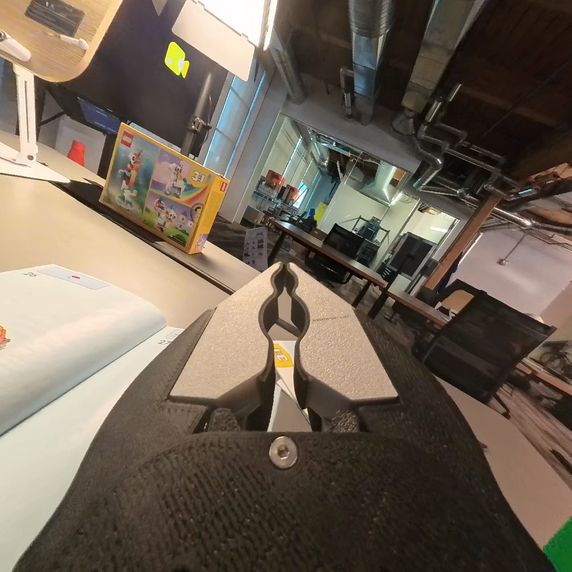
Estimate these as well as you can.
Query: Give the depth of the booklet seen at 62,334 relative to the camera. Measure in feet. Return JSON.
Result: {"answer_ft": 0.5}
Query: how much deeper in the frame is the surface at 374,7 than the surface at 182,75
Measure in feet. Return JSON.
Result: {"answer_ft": 1.7}
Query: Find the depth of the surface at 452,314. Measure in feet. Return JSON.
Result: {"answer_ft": 7.3}
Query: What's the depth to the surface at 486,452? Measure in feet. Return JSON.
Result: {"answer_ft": 1.0}
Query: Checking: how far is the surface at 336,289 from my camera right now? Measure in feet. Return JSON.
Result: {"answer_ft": 14.1}
